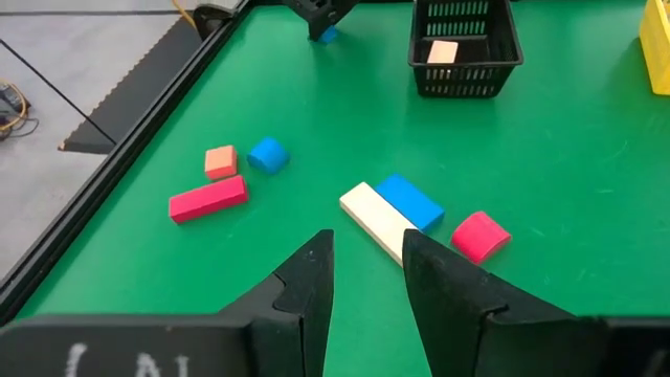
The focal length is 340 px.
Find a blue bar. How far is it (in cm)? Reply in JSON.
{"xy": [410, 201], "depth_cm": 29.7}
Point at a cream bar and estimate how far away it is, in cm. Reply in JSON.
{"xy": [373, 218], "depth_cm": 29.0}
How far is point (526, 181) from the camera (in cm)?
30.8
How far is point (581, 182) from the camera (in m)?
0.299
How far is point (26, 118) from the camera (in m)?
2.186
